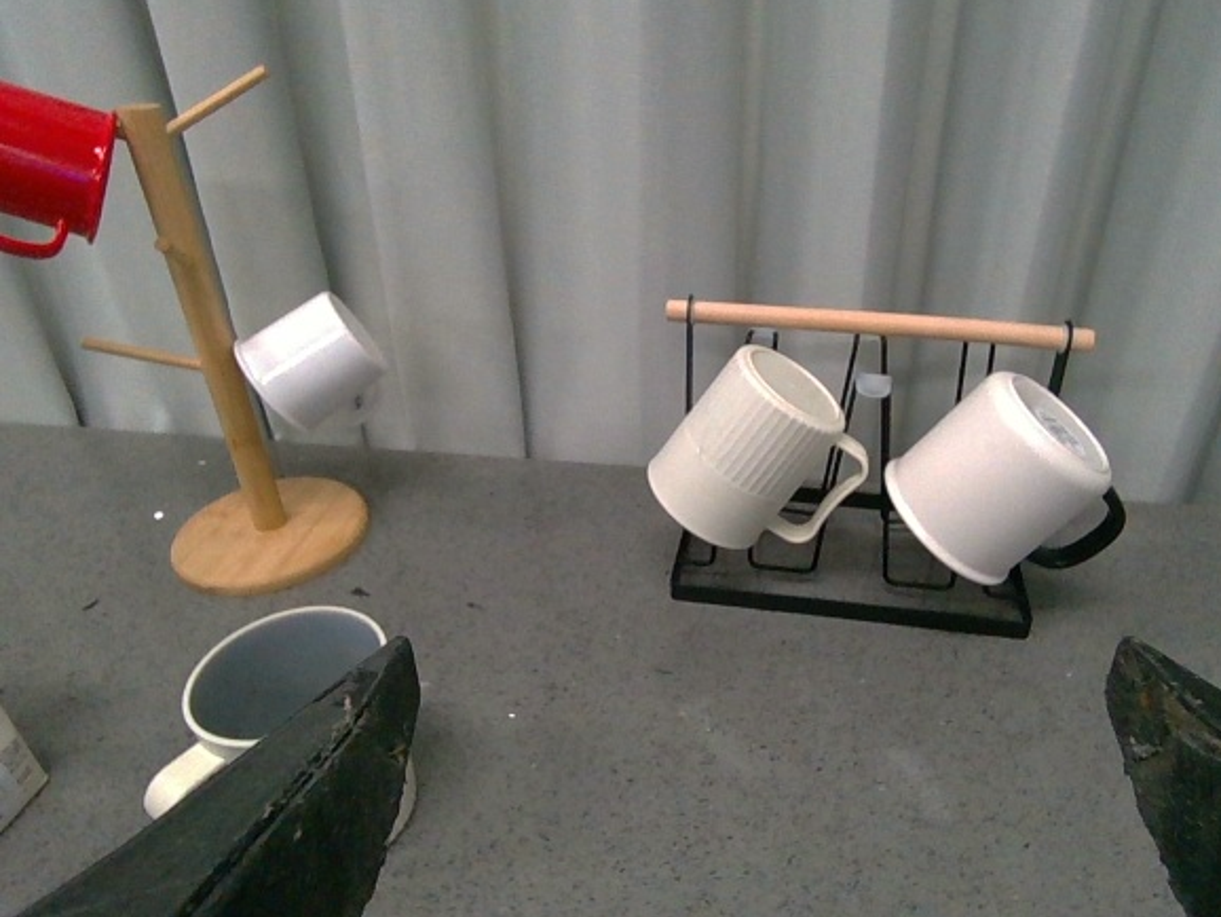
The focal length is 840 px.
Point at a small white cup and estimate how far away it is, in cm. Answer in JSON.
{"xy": [311, 364], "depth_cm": 52.3}
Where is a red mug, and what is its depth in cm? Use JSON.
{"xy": [53, 142], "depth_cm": 42.0}
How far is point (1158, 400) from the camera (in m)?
0.627
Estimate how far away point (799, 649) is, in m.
0.507
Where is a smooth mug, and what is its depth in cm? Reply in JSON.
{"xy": [288, 656], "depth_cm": 39.3}
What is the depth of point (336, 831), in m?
0.079
